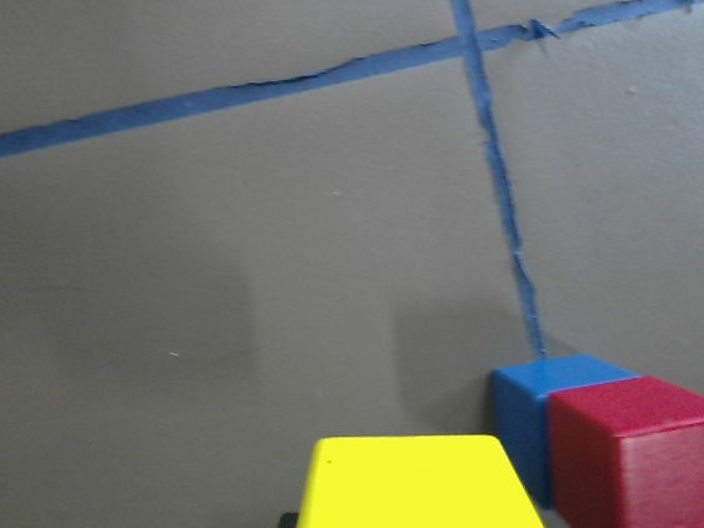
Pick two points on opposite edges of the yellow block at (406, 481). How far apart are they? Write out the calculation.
Actual span ~ 4.9 cm
Edge pixels: (308, 481), (519, 481)
Span in pixels = 519 - 308 = 211 px
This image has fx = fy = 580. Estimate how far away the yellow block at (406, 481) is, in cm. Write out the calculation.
Distance = focal length * actual span / span in pixels = 580 * 4.9 / 211 = 13.5 cm
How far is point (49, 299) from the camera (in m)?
0.247
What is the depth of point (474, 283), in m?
0.283
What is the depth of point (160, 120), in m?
0.256
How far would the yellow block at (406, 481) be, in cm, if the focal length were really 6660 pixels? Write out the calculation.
Distance = focal length * actual span / span in pixels = 6660 * 4.9 / 211 = 154.7 cm
